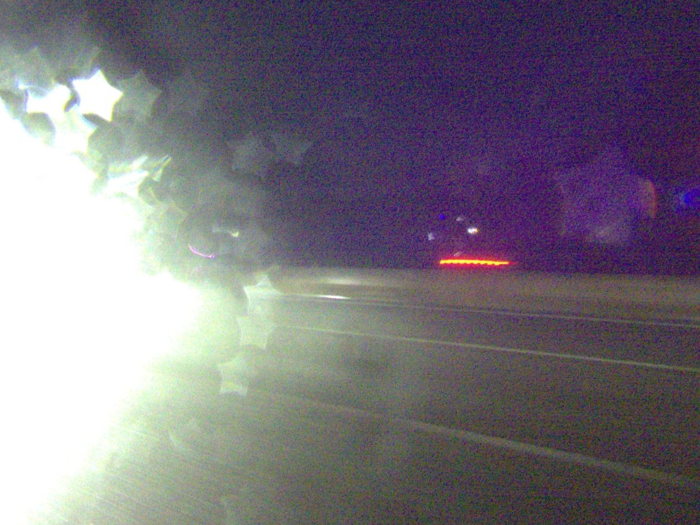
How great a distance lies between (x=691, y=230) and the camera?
37146 millimetres

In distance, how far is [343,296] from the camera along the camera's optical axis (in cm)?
1568

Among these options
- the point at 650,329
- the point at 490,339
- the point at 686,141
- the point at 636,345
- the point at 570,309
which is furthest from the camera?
the point at 686,141

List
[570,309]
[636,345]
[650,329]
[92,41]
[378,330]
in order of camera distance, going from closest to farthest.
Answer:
[92,41]
[636,345]
[378,330]
[650,329]
[570,309]

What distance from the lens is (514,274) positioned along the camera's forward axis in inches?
532

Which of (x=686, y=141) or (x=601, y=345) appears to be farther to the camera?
(x=686, y=141)

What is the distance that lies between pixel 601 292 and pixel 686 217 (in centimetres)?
2865

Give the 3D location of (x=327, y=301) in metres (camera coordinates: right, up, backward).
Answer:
(-0.58, -0.94, -15.36)

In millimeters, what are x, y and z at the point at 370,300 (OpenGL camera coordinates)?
(466, -902, -15221)

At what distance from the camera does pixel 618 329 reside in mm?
10242

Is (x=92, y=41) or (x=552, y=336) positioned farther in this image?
(x=552, y=336)

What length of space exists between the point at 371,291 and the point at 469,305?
2609 mm

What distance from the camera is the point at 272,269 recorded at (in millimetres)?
17375

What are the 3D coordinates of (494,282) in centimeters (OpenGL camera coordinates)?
(309, -40, -1375)

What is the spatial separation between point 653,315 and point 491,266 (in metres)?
5.13

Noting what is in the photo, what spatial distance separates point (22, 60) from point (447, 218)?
1718 inches

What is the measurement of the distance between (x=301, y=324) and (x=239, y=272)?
24.5 feet

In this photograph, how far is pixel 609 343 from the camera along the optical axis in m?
8.93

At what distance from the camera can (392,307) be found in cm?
1384

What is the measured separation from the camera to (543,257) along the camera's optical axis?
13.2 meters

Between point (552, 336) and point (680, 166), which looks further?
point (680, 166)

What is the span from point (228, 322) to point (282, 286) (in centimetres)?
574

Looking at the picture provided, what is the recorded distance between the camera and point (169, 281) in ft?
65.0
